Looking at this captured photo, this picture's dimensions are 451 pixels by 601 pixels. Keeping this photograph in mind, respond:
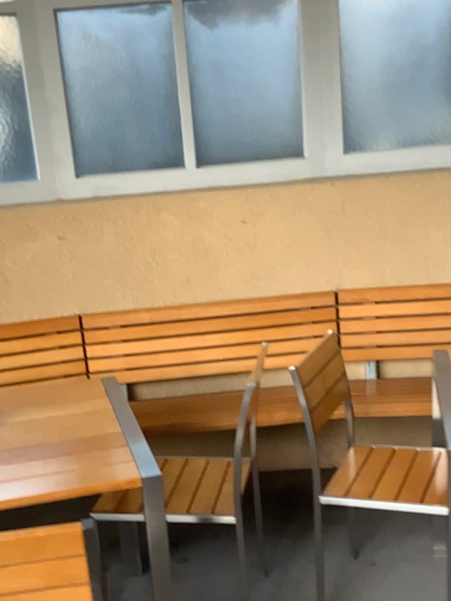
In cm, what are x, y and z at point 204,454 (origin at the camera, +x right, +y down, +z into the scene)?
(-9, 65, 357)

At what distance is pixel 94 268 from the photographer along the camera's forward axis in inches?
142

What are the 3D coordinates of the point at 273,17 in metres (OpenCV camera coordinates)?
(0.20, -1.15, 3.63)

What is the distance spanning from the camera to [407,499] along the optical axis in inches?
98.1

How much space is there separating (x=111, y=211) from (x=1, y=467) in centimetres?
164

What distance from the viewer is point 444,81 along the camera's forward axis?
3637 mm

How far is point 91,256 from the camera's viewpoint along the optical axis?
3590mm

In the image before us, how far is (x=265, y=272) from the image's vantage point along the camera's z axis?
367 cm

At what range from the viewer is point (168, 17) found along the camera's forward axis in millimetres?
3602

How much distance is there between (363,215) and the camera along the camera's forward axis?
363 centimetres

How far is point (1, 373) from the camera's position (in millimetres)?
3450

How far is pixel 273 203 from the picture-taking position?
143 inches

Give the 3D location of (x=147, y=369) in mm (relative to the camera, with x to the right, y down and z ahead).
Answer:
(-325, 290, 3588)

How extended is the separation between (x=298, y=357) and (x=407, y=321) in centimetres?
48
